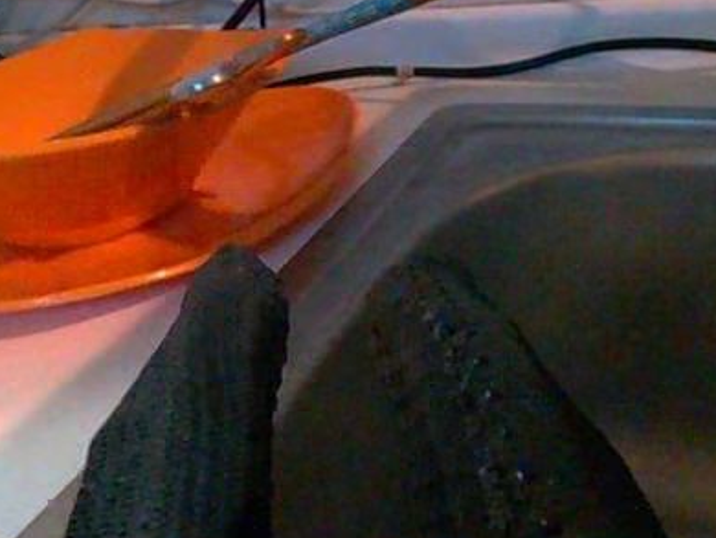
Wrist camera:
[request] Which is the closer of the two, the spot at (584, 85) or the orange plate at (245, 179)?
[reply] the orange plate at (245, 179)
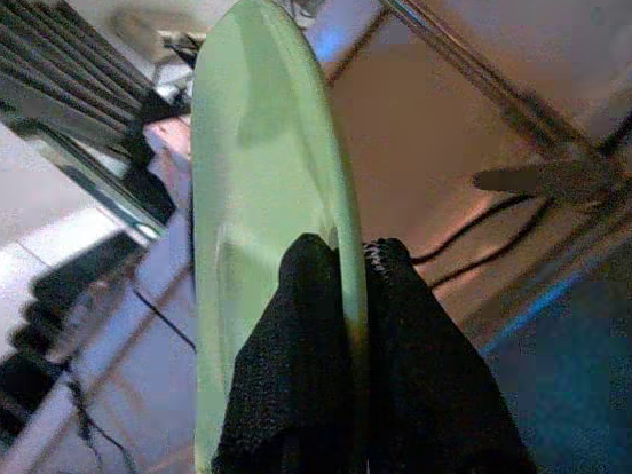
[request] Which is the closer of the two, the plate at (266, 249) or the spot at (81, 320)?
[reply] the plate at (266, 249)
